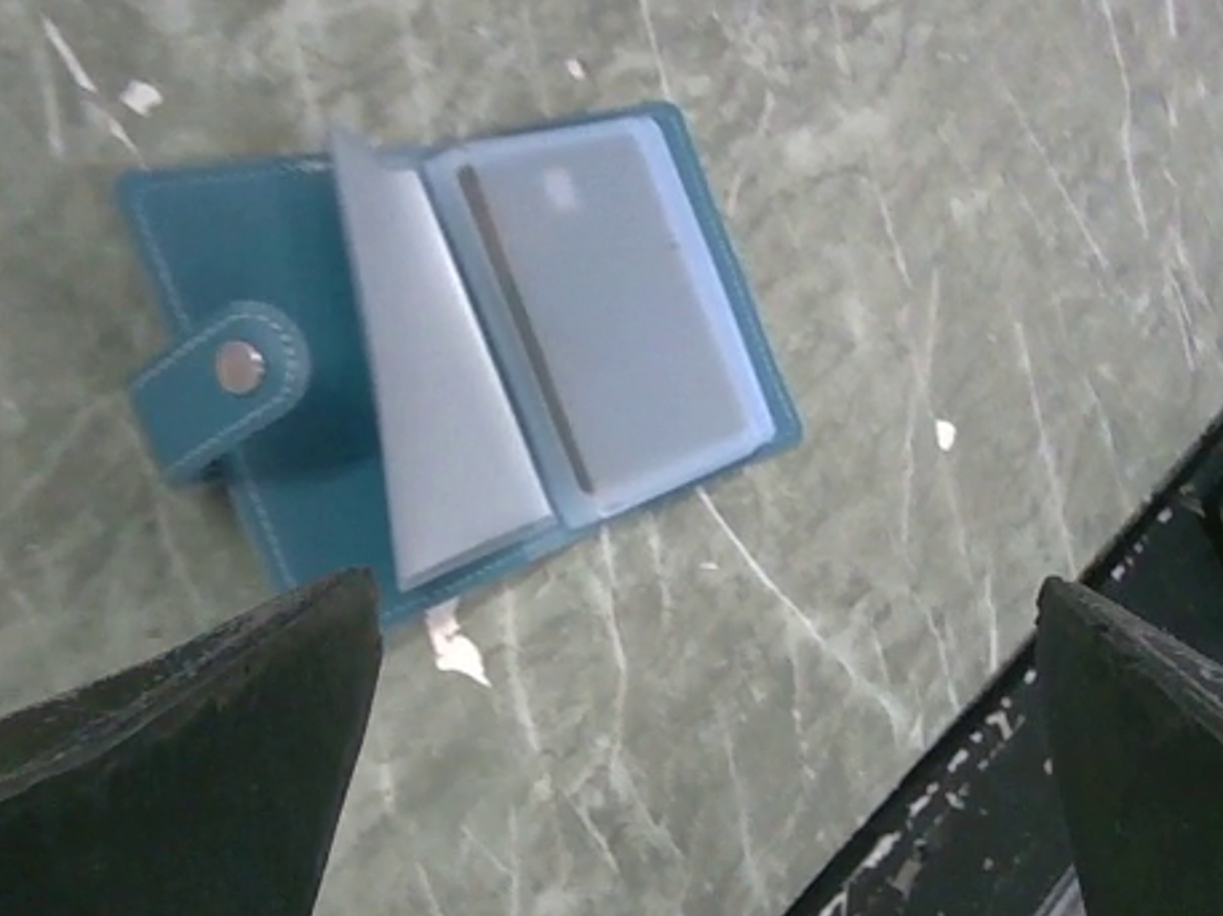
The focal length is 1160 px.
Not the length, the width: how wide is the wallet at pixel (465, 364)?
Something like 10.7 cm.

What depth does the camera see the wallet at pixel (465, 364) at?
The camera is 26.8 cm from the wallet at pixel (465, 364).

